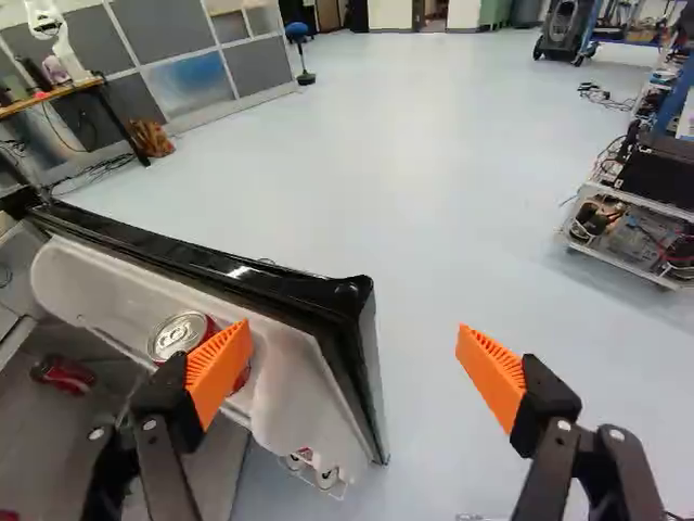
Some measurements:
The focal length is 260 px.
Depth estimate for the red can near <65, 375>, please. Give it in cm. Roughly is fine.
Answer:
around 50 centimetres
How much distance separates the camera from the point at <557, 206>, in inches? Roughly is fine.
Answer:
around 56 inches
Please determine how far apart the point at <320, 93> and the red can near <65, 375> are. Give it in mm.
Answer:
around 3960 millimetres
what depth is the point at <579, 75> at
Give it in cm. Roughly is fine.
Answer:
around 294 centimetres
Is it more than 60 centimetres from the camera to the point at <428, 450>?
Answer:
yes
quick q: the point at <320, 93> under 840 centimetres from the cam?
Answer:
yes
